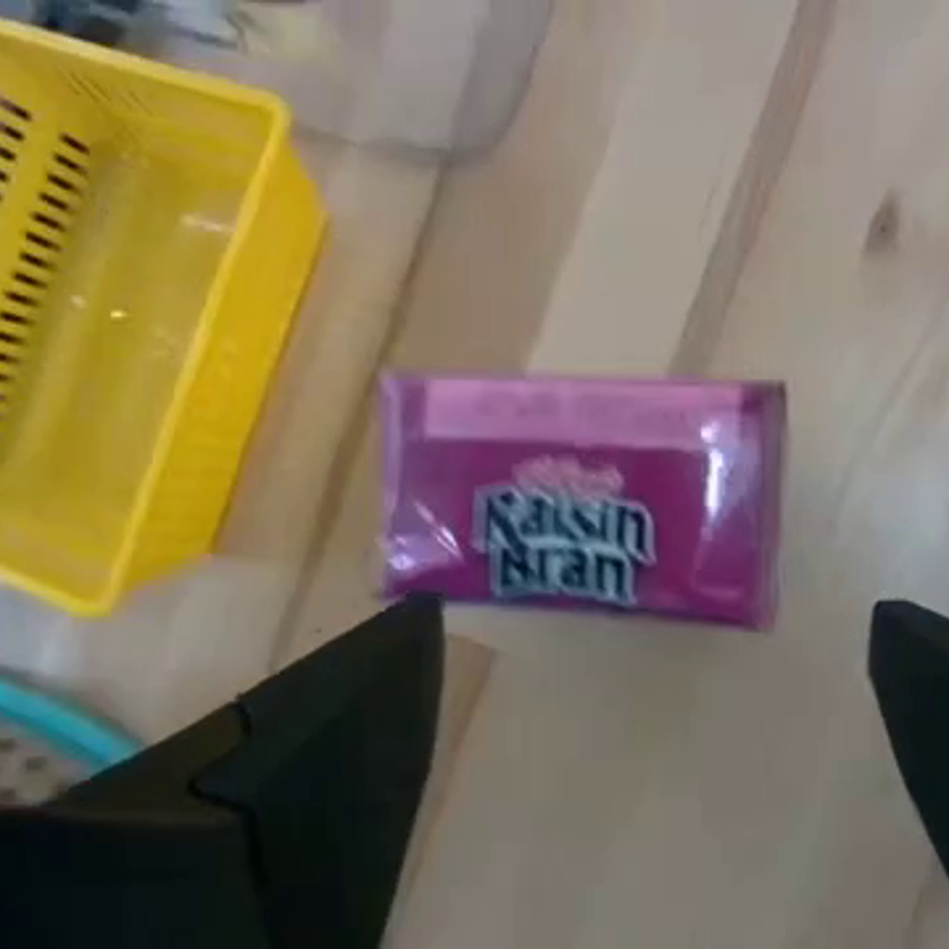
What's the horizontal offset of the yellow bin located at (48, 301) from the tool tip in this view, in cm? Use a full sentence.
The lateral offset of the yellow bin located at (48, 301) from the gripper fingertips is 19.7 cm to the left.

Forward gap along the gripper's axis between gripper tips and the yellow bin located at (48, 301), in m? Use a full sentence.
The remaining forward travel before the fingers are even with the yellow bin located at (48, 301) is 0.201 m.

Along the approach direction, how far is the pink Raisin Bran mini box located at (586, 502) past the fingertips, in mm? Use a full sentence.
The approach depth from the fingertips to the pink Raisin Bran mini box located at (586, 502) is about 36 mm.

